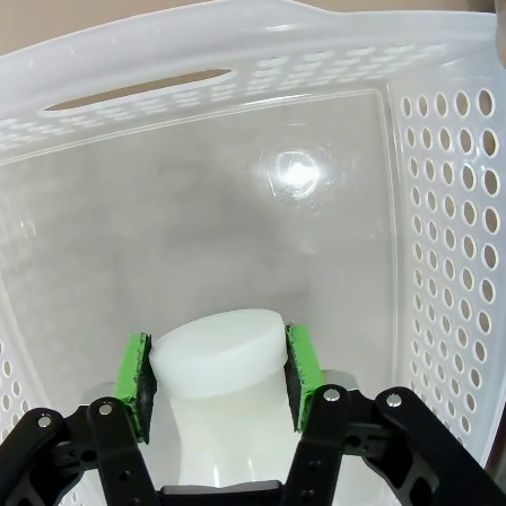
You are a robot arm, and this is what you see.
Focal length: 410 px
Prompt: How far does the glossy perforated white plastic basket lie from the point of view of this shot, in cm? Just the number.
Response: 16.0

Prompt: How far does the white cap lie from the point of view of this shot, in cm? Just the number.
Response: 12.9

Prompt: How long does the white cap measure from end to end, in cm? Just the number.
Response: 4.6

